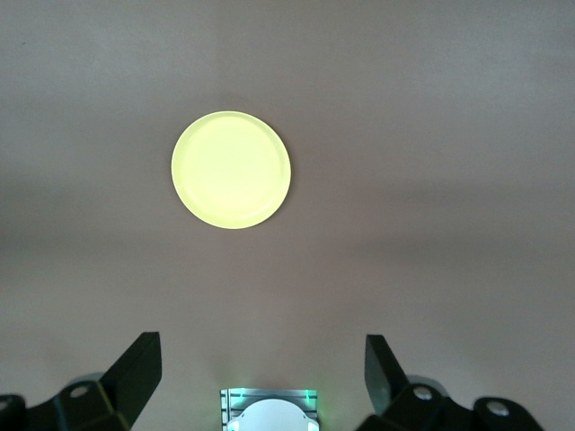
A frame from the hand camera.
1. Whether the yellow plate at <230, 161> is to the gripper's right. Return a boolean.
false
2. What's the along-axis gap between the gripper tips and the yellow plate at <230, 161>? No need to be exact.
398 millimeters
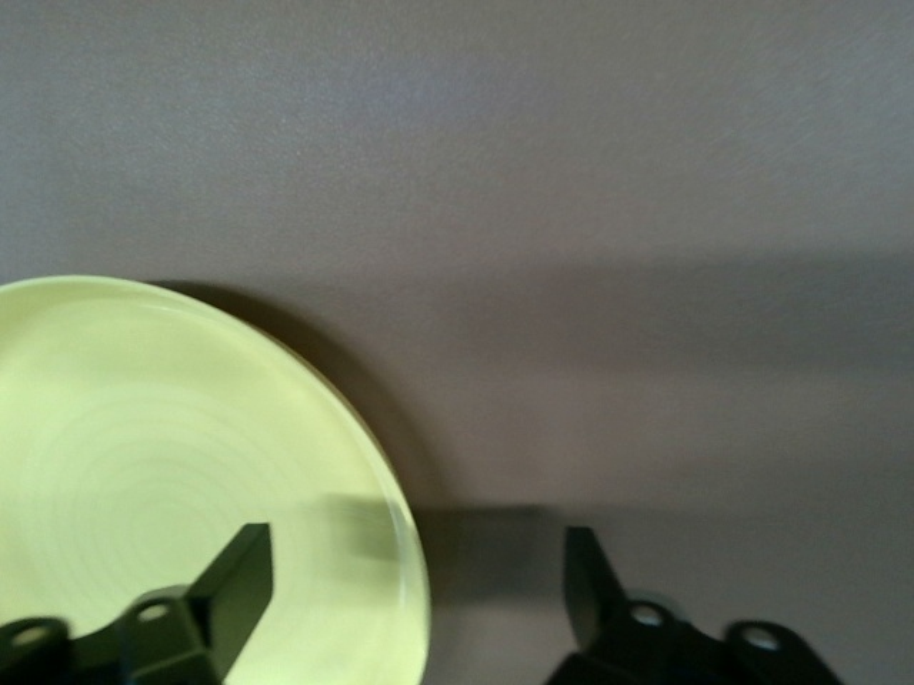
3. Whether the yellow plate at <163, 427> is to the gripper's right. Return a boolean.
false
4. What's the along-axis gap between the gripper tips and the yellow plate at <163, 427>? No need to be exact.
11 millimeters
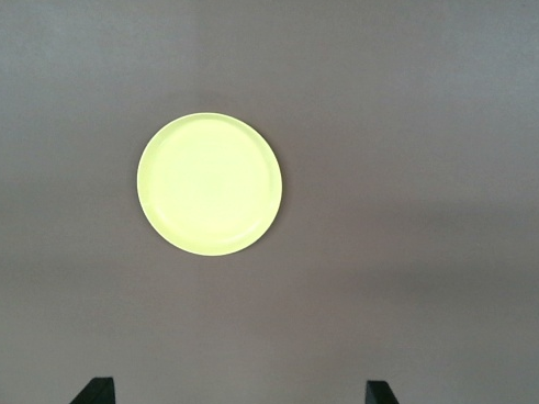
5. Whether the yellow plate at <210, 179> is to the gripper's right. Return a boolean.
false
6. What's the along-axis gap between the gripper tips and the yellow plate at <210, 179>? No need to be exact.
402 millimeters
